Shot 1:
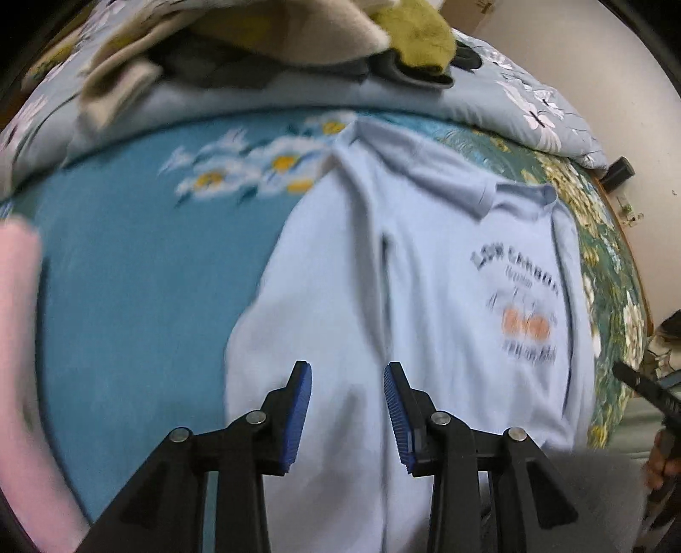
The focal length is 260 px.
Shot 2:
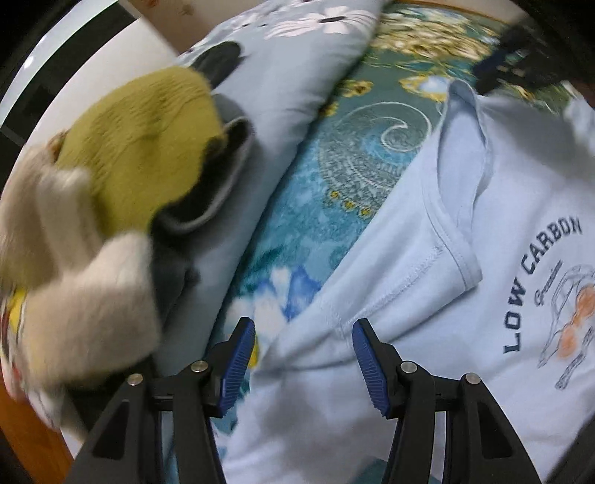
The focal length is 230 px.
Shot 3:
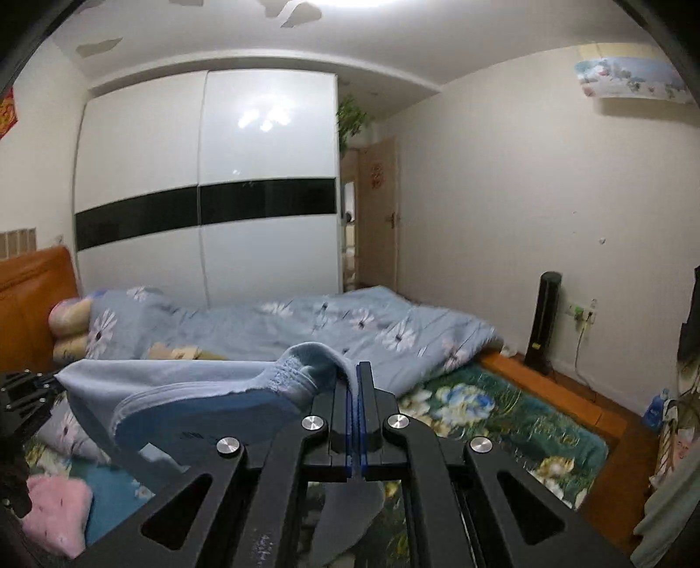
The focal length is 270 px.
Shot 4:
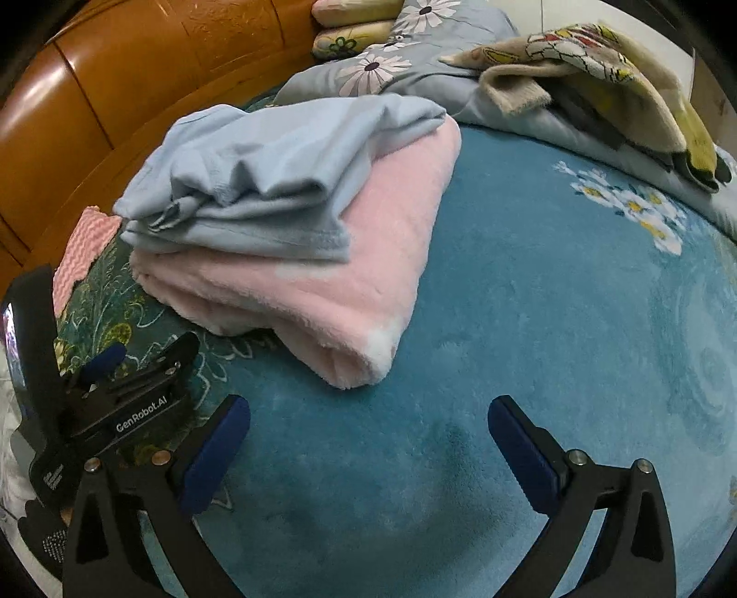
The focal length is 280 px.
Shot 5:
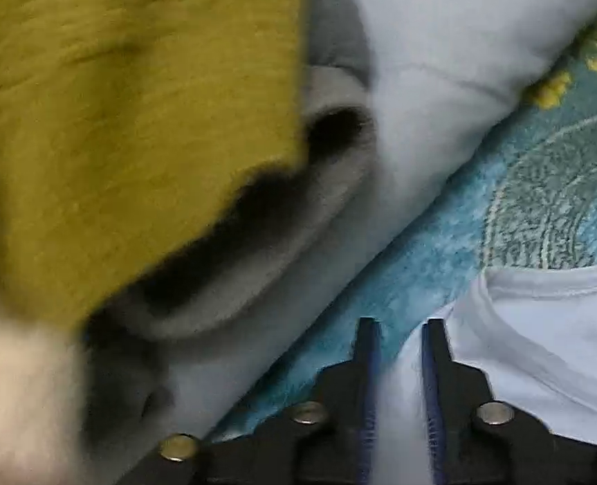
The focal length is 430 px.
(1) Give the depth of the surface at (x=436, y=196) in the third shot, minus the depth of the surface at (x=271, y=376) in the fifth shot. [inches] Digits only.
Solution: 86.6
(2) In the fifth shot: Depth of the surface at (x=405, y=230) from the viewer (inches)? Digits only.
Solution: 7.3
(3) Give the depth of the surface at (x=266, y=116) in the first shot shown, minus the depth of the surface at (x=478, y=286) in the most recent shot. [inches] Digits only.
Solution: 2.0
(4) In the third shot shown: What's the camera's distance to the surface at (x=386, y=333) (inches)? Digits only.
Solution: 44.1
